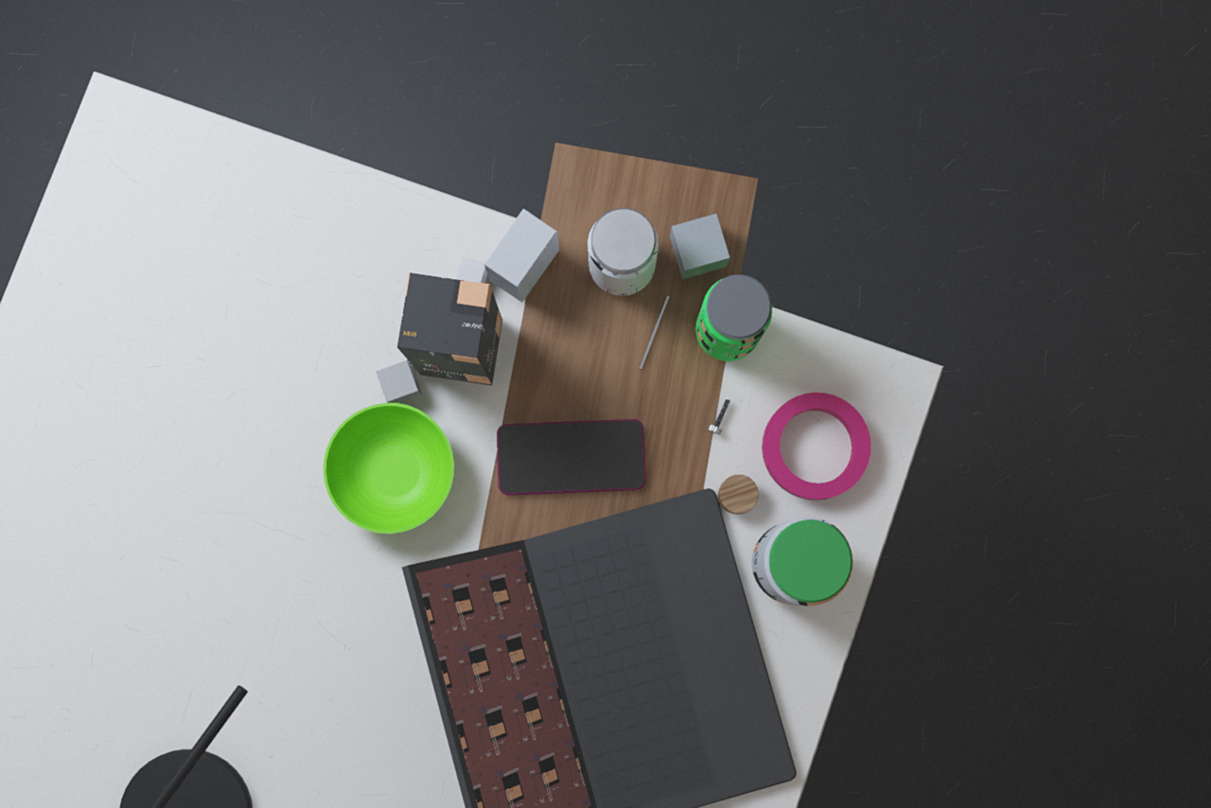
> depth of the laptop seen at (602, 665)
[m] Digits only.
1.58
> Where along the depth axis is the block seen at (398, 382), counting from the camera? [m] Digits only.
1.59
> How far does point (223, 214) lie from the point of view of this shot? [m] Digits only.
1.65
> camera to point (452, 645) distance pls
[m] Digits only.
1.46
> For this image, determine the depth of the box seen at (522, 255). [m] Digits only.
1.55
> camera-to-point (70, 73) minus camera-to-point (410, 440)? [m] Digits only.
0.81
> Guess how far point (597, 261) is from the lens. [m] Digits only.
1.53
